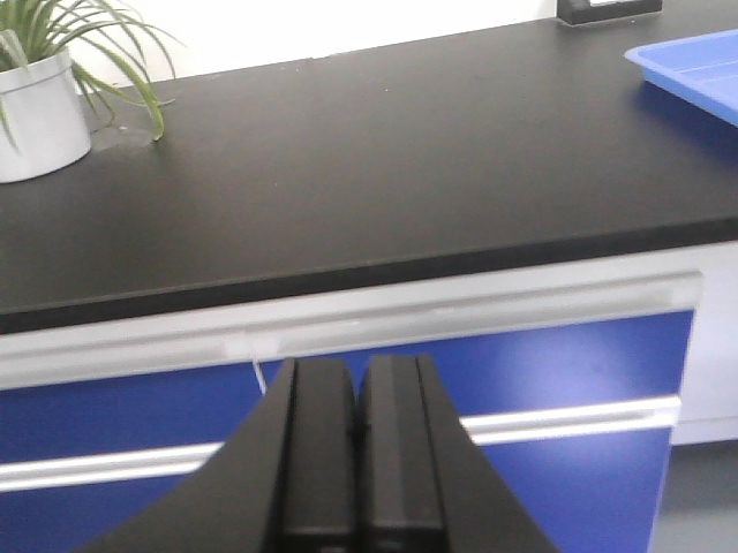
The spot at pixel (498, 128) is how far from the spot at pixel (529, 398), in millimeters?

268 millimeters

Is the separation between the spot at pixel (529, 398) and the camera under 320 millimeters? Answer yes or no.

No

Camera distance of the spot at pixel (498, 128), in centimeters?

58.4 centimeters

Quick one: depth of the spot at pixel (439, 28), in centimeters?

100.1 centimeters

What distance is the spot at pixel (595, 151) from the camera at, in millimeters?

505 millimeters

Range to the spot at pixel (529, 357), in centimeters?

49.6 centimeters

